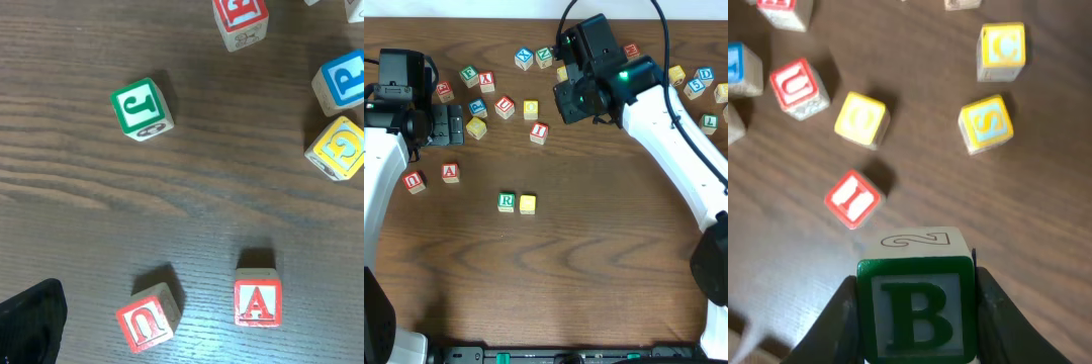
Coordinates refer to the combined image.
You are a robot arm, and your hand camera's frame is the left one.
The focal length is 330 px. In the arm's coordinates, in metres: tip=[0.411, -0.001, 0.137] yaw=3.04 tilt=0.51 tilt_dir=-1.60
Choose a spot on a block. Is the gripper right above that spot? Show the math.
Block: pixel (257, 303)
Where the gripper would land: (228, 239)
Gap right in the picture ≈ 0.019 m
Gap up in the picture ≈ -0.036 m
Picture right, in the arm's axes = (cos(yaw), sin(yaw)) = (cos(3.04), sin(3.04)) = (-0.995, 0.101)
Picture up, in the arm's axes = (-sin(yaw), cos(yaw)) = (-0.101, -0.995)
Move = gap right × picture right + gap up × picture up = 0.019 × (-0.995, 0.101) + (-0.036) × (-0.101, -0.995) = (-0.015, 0.038) m
Target = tip + move = (0.411, -0.001) + (-0.015, 0.038) = (0.396, 0.037) m
Length of the move = √((-0.015)² + 0.038²) = 0.041 m
Lined up (within 0.02 m)? 0.041 ≥ 0.02, so no
